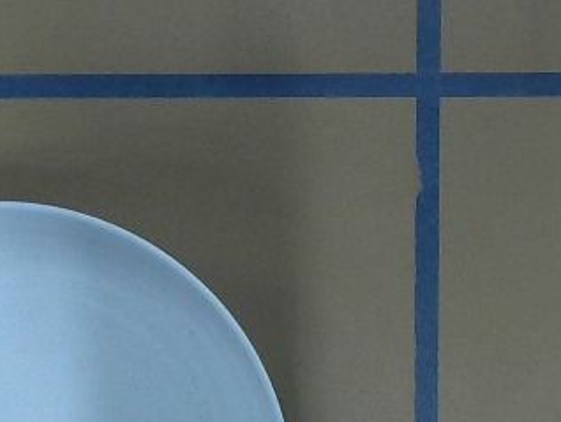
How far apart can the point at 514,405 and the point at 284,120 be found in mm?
153

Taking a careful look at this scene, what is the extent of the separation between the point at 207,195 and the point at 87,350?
82 millimetres

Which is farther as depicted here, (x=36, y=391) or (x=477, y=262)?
(x=36, y=391)

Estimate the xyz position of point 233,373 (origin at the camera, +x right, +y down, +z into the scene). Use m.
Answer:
(-0.018, 0.065, 0.334)

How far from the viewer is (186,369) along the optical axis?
1.136 ft

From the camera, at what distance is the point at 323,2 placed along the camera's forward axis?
1.113 ft

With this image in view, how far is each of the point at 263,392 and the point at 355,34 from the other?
0.151m

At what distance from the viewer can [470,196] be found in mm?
334

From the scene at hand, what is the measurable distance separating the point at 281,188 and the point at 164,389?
0.097m

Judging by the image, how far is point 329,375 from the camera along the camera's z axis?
34.7 cm

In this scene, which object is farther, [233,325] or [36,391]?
[36,391]

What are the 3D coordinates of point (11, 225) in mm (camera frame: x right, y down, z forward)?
(-106, 5, 339)

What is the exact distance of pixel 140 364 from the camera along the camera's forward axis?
35.2cm

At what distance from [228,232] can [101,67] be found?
88mm

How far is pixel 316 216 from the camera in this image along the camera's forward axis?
0.344 meters

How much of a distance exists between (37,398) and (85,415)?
2.1 cm

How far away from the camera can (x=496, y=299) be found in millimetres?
335

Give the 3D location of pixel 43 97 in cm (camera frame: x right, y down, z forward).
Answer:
(-10.0, -4.8, 35.8)

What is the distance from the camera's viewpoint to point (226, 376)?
1.106 feet

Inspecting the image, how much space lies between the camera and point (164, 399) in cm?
35.1
